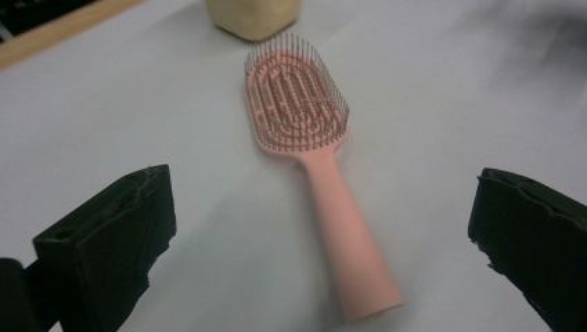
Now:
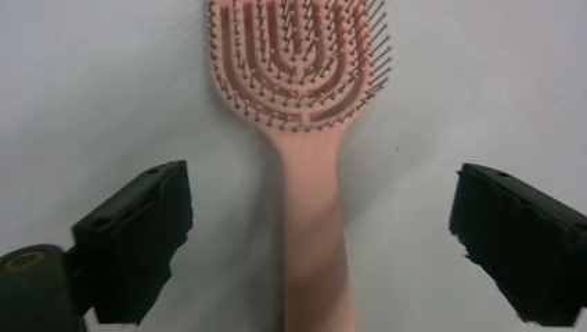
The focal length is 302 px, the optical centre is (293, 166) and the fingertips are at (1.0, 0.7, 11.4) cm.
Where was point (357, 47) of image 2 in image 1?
[329, 106]
